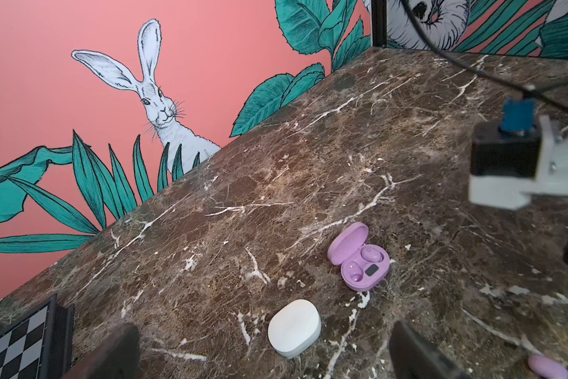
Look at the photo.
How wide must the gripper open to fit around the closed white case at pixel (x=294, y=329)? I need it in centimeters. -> 5.9 cm
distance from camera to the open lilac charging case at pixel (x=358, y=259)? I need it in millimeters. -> 307 mm
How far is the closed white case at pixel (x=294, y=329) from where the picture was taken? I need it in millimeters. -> 272 mm
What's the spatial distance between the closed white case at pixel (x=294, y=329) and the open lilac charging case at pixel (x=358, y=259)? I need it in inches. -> 4.2 in
